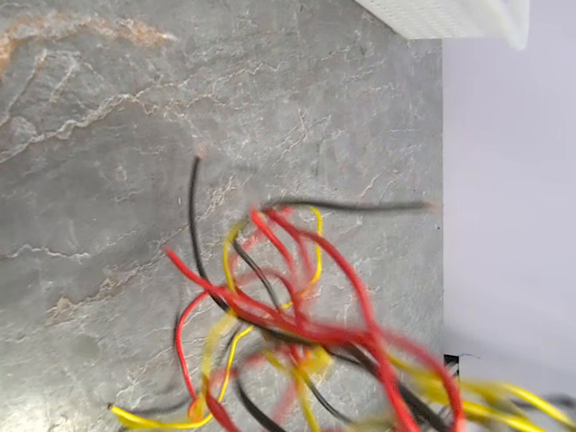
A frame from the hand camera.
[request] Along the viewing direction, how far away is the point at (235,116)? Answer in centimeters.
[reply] 27 centimeters.
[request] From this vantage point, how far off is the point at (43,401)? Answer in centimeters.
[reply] 15 centimeters.
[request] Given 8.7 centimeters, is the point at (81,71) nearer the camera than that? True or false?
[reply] False.
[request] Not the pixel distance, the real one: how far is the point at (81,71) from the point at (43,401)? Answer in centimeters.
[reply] 13 centimeters.
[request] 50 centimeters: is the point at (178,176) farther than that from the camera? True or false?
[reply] False.
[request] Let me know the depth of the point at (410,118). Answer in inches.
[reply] 21 inches.
